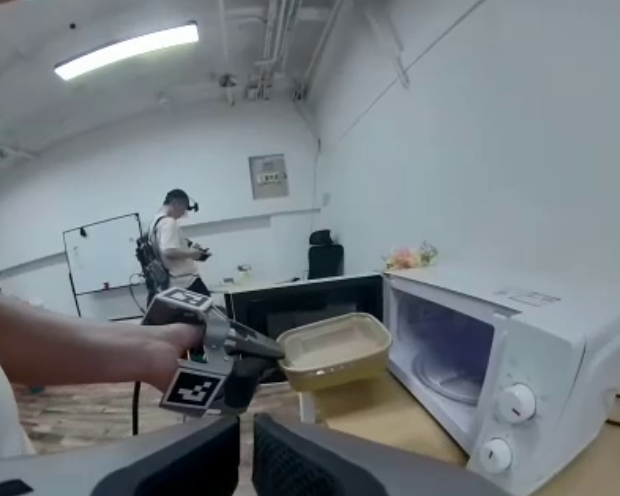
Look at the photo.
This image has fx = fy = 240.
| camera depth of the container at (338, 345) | 0.37m |
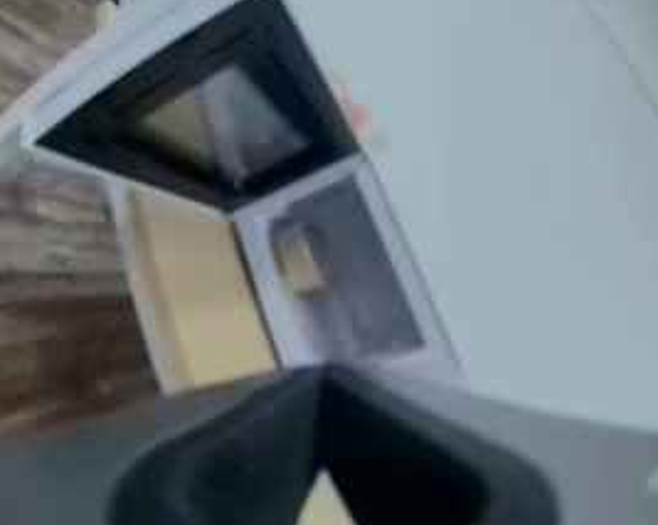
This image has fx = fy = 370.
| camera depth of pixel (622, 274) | 1.14m |
